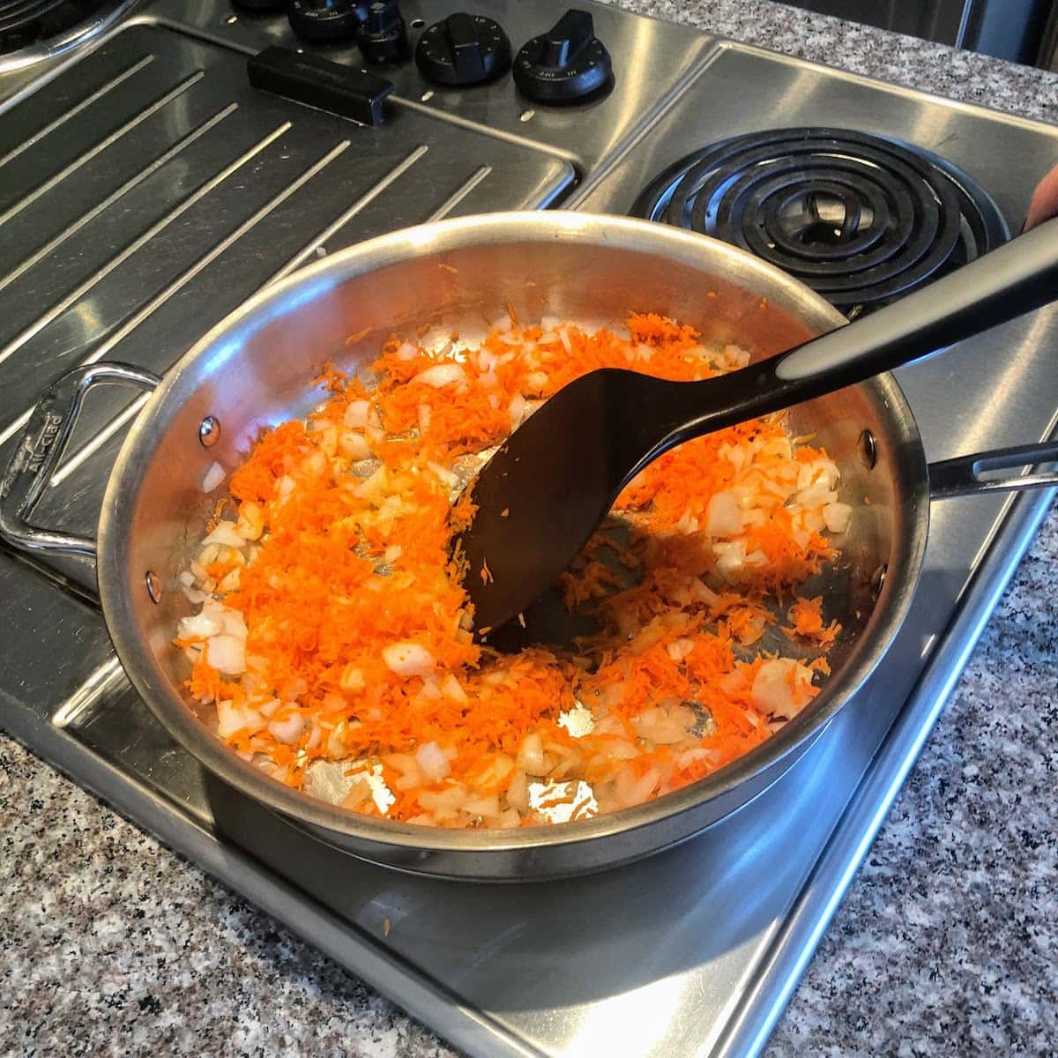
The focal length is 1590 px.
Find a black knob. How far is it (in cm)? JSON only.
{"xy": [564, 62], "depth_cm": 79.2}
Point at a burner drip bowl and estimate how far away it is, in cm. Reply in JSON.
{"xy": [832, 211], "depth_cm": 72.4}
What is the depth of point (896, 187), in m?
0.717
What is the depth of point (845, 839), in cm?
55.8
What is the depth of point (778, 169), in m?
0.733
